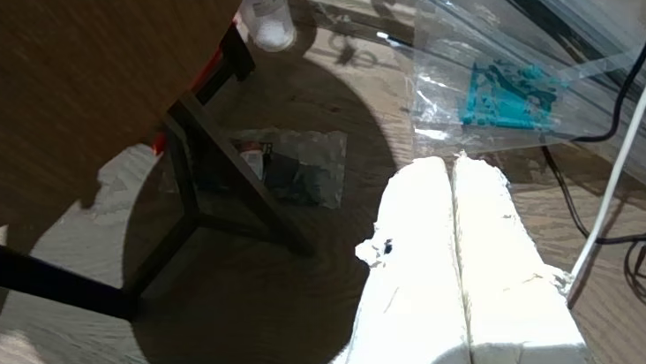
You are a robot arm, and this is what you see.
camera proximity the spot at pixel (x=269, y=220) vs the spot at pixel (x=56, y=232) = spot at pixel (x=269, y=220)
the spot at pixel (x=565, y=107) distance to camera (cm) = 56.0
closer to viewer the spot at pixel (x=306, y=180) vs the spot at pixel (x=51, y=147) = spot at pixel (x=51, y=147)
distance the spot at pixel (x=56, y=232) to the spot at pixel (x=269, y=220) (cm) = 37.1
